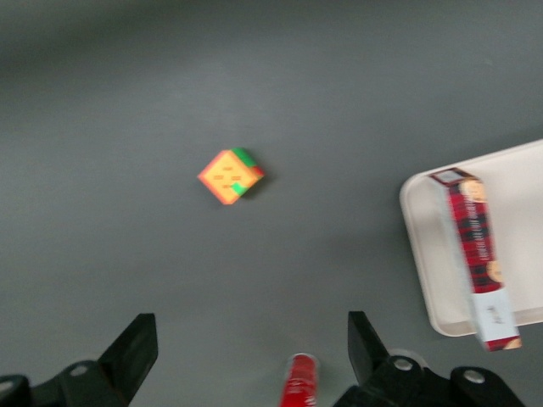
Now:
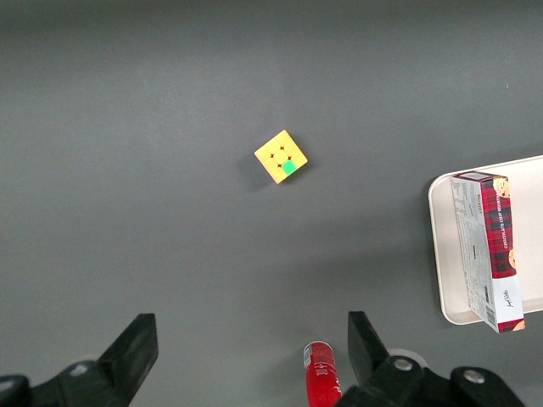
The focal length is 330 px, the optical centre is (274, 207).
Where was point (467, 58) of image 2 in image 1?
[434, 37]
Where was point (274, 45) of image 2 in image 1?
[214, 56]
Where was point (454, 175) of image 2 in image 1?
[429, 175]
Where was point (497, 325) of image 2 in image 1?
[486, 343]
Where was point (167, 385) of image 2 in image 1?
[165, 393]
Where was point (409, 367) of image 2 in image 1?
on the gripper
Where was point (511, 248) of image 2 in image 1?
[492, 259]
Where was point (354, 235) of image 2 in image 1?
[325, 246]
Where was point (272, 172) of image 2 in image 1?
[221, 194]
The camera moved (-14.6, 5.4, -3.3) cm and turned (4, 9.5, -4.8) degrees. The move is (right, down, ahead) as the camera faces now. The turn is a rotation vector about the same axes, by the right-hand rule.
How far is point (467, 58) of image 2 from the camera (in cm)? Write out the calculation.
Same point in image 1: (434, 37)
Lens distortion: small
Corrected for the turn = (434, 37) rotated by (-4, -9.5, 4.8) degrees = (378, 85)
Shift in x = 378 - 467 = -89 px
Pixels from centre = 378 - 274 = 104 px
Depth = (focal length * move right - pixels from centre * move ahead) / shift = (330 * (-14.6) - 104 * (-3.3)) / (-89) = (-4818 - (-343.2)) / (-89) = -4474.8 / (-89) = 50.3 cm
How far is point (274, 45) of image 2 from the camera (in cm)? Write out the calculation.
Same point in image 1: (214, 56)
Lens distortion: small
Corrected for the turn = (214, 56) rotated by (-4, -9.5, 4.8) degrees = (170, 71)
Shift in x = 170 - 274 = -104 px
Pixels from centre = 170 - 274 = -104 px
Depth = (focal length * move right - pixels from centre * move ahead) / shift = (330 * (-14.6) - (-104) * (-3.3)) / (-104) = (-4818 - 343.2) / (-104) = -5161.2 / (-104) = 49.6 cm
